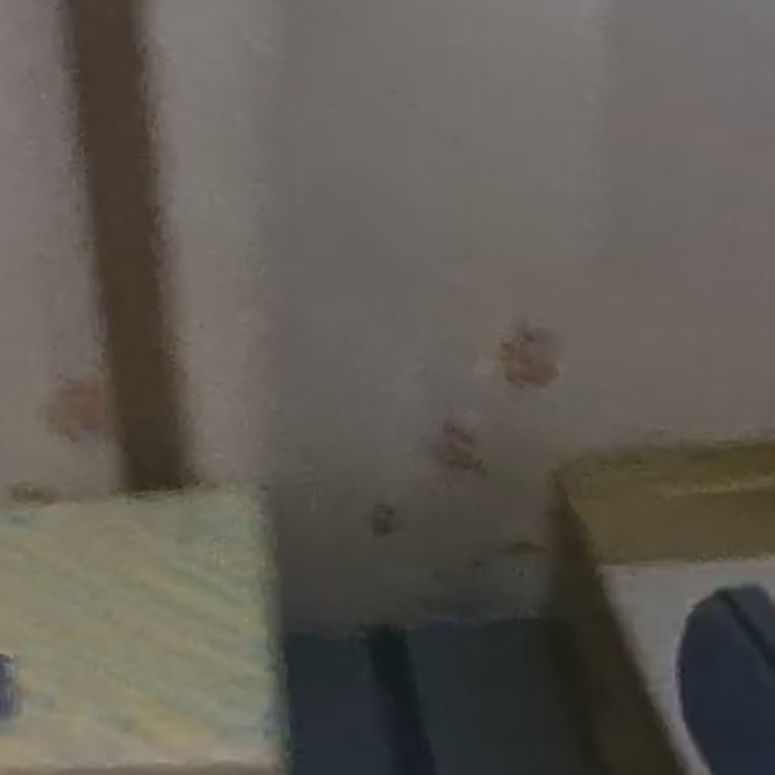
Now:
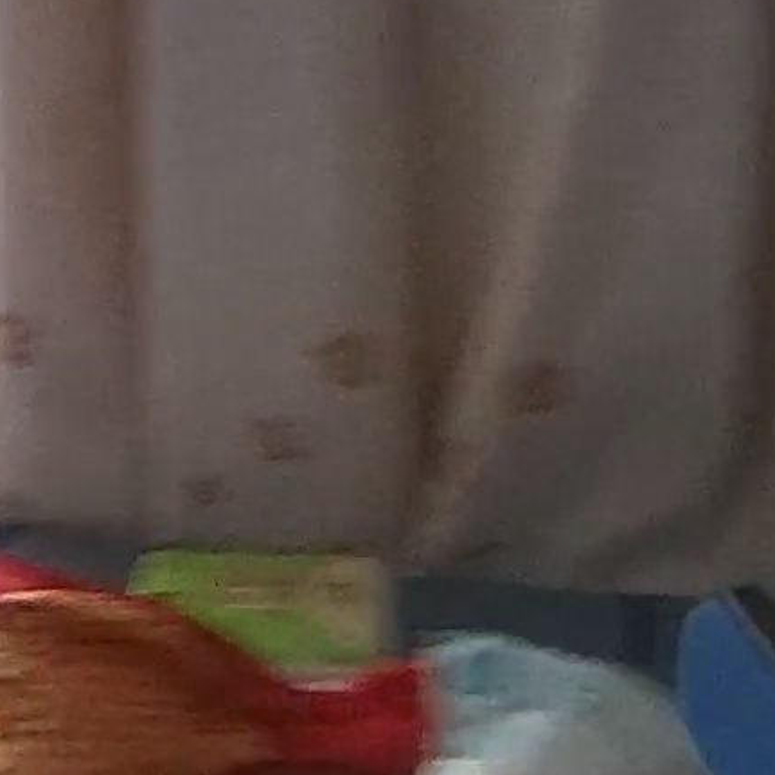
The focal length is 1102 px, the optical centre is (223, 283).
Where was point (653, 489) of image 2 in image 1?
out of view
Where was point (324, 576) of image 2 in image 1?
out of view
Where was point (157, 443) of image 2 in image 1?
out of view
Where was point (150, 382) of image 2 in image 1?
out of view
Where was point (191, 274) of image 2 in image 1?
out of view
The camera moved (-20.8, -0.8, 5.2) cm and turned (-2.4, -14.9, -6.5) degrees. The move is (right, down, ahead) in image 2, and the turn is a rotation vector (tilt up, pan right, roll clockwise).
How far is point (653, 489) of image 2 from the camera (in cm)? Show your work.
Match in image 1: out of view, so can't triangulate
Depth by eye ≈ 32.0 cm
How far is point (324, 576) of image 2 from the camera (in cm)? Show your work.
Match in image 1: out of view, so can't triangulate
Depth by eye ≈ 29.7 cm
